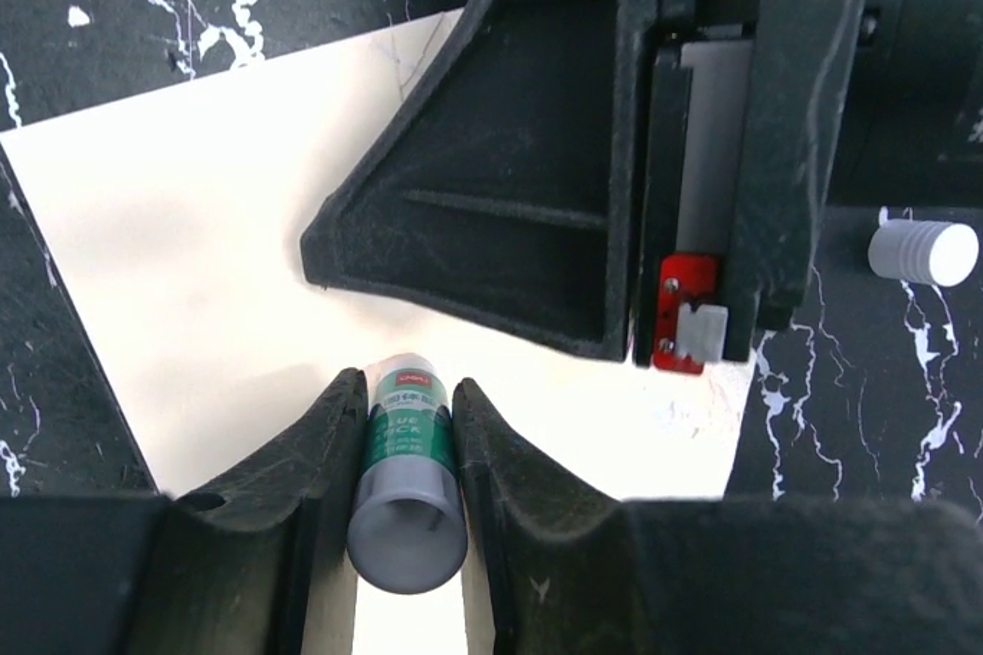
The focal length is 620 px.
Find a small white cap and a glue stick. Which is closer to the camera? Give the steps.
Small white cap: pixel (923, 252), depth: about 19.3 cm
Glue stick: pixel (403, 482), depth: about 10.3 cm
Depths: 10.3 < 19.3
Closer to the camera: glue stick
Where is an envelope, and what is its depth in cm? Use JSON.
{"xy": [195, 267], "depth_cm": 15.5}
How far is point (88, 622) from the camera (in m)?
0.03
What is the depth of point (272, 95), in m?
0.15
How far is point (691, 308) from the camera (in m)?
0.09
